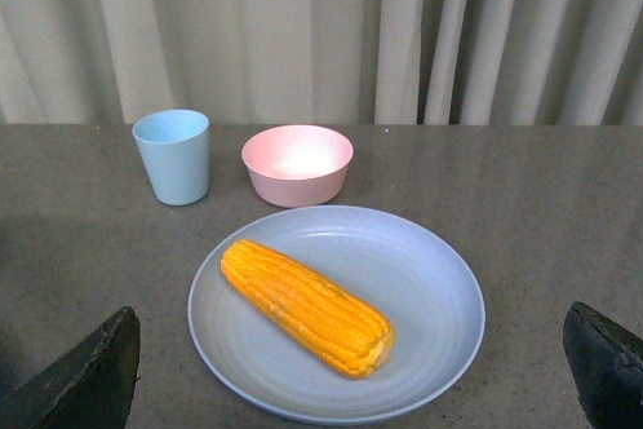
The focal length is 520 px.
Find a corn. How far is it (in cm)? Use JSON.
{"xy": [342, 330], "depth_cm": 35.0}
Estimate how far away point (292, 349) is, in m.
0.385
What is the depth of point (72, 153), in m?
0.674
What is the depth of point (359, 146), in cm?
68.0
